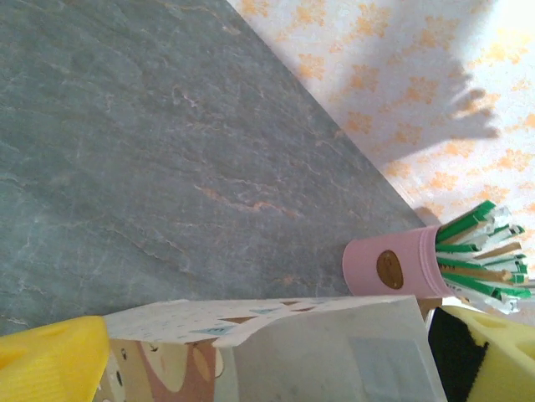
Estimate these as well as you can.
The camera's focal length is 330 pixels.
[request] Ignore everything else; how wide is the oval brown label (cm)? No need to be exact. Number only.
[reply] 4
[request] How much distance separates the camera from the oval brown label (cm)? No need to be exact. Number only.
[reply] 48
